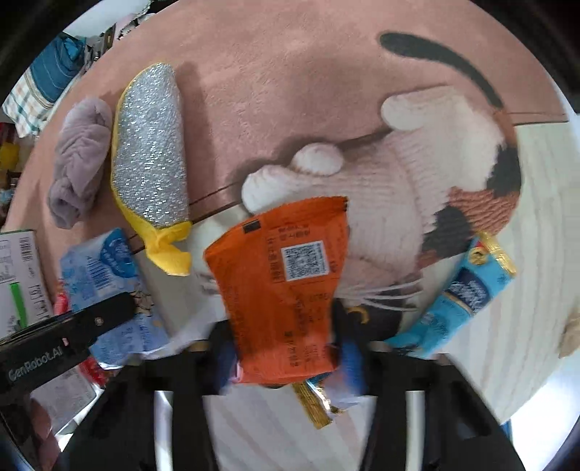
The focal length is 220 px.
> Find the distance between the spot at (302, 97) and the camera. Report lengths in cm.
12.2 cm
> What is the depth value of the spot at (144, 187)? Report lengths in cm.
9.5 cm
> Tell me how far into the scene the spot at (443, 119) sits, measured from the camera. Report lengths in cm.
11.4 cm
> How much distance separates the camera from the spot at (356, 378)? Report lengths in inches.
2.6 in
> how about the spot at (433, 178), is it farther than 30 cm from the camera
no
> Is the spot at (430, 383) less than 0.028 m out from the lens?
no
